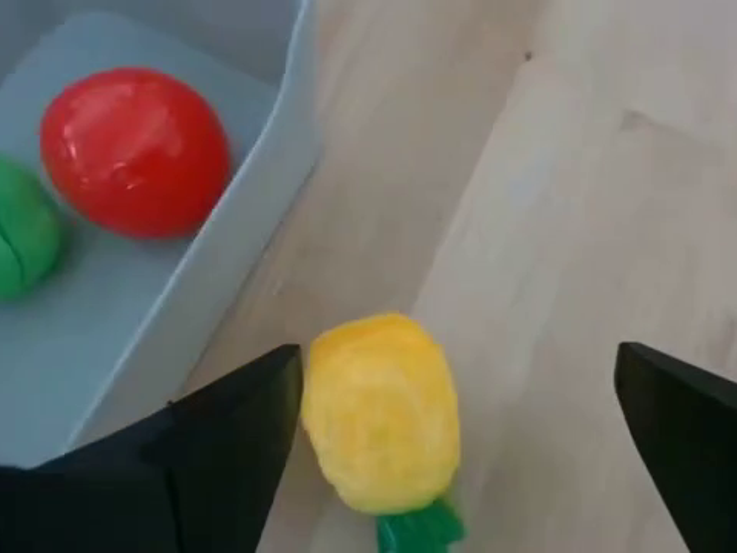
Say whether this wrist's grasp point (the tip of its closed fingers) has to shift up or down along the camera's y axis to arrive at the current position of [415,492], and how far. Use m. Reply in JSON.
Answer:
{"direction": "down", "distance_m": 0.039}

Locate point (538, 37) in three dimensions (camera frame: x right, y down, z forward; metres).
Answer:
(0.072, -0.102, 0.206)

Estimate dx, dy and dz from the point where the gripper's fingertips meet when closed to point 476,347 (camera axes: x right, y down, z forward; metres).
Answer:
(0.020, 0.007, 0.071)

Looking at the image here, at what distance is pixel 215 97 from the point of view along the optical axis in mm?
201

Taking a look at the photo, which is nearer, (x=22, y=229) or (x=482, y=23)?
(x=22, y=229)

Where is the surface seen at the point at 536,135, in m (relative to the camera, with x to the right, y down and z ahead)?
(0.068, -0.057, 0.196)

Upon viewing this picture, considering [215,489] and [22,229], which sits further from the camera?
[22,229]

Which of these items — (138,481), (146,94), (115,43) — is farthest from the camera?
(115,43)

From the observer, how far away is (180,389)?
0.588ft

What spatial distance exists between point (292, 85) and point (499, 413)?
0.127 meters

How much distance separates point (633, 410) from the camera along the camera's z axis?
9.5 centimetres

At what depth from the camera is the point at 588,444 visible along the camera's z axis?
17.0 centimetres

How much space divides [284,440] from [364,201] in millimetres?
115

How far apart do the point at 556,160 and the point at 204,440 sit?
17.2 centimetres

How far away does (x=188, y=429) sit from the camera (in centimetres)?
6.9

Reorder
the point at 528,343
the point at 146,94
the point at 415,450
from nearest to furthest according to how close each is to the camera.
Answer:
the point at 415,450 → the point at 146,94 → the point at 528,343

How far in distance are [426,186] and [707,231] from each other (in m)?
0.112

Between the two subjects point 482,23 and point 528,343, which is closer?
point 528,343

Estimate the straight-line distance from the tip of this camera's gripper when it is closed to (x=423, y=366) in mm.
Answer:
30

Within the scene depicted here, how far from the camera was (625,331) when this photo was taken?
0.178m

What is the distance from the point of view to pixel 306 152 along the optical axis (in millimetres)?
180

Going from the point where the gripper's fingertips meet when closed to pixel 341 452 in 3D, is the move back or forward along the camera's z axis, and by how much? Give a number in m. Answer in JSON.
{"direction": "forward", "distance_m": 0.025}

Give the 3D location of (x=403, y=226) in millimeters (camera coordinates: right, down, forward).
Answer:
(14, -19, 190)

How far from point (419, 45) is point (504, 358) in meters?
0.133

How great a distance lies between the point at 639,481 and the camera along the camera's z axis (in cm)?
16.6

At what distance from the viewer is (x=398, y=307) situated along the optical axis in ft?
0.602
